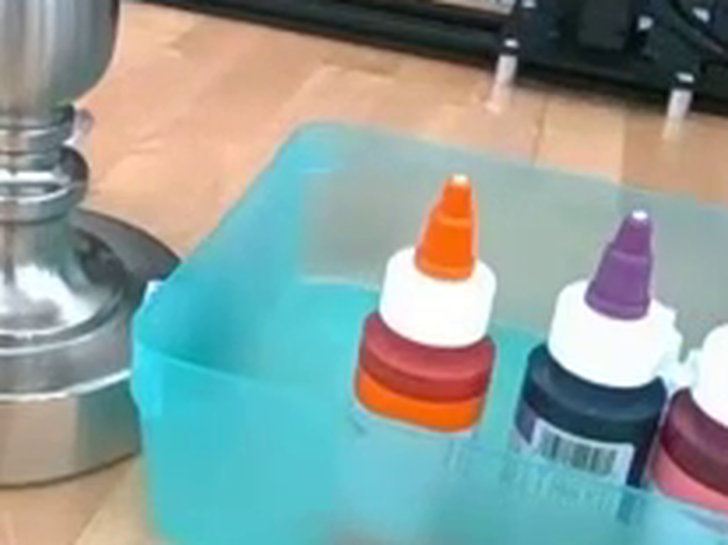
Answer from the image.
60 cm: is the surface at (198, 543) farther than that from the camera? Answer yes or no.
no
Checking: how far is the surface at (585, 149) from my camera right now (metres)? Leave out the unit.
0.672
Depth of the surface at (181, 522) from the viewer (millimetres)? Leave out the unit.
326
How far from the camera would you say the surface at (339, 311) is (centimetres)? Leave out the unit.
45.7
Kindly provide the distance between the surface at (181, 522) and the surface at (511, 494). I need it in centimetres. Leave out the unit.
9.7
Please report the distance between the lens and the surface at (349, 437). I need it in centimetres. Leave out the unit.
29.2
